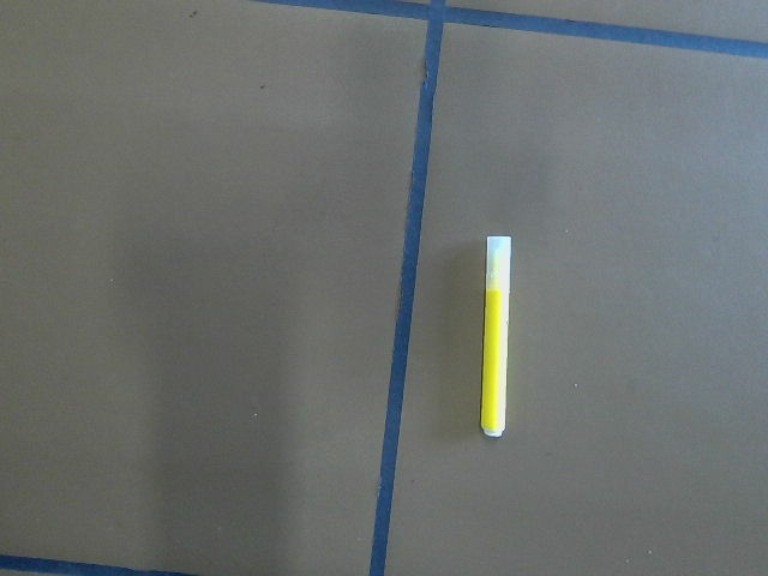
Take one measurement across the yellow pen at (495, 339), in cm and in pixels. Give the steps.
True size ≈ 13.2 cm
Endpoints: (492, 436), (499, 237)
Size in pixels = sqrt((499 - 492)^2 + (436 - 237)^2) = 199 px
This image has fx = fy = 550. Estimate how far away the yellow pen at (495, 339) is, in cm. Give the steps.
Depth = focal length * true size / size in pixels = 550 * 13.2 / 199 = 36.5 cm
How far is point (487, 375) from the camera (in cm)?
37.0
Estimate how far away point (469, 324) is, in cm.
37.5
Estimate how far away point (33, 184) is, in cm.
36.7
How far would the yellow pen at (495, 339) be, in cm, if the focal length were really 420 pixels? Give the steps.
Depth = focal length * true size / size in pixels = 420 * 13.2 / 199 = 27.9 cm
